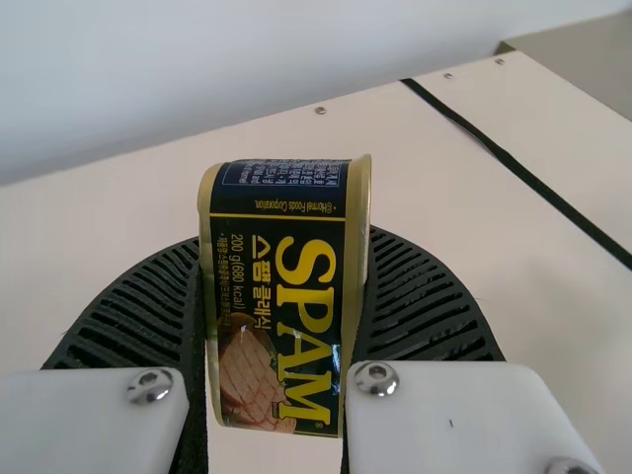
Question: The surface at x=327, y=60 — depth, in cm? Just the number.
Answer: 54.7

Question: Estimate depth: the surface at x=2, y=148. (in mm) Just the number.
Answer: 387

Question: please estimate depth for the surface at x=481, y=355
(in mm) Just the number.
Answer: 79

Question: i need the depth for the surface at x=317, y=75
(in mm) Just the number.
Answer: 555

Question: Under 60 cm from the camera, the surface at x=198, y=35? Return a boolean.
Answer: True

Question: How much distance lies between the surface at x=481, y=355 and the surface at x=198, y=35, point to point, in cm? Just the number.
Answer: 44.9

